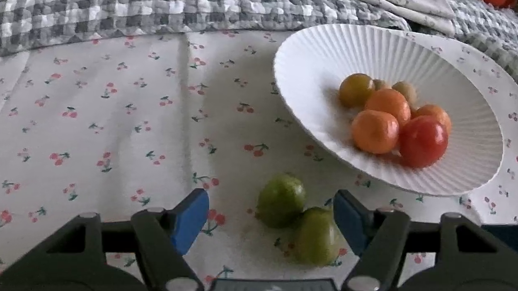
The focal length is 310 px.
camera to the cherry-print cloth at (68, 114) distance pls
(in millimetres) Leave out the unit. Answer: 221
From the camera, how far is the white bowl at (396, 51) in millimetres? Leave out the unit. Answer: 312
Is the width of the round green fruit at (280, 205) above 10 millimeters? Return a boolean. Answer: true
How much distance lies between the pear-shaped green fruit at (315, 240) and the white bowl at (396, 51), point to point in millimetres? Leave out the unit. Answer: 236
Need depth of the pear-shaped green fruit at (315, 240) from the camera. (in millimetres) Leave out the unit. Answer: 161
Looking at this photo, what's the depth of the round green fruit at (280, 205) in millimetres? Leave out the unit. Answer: 174
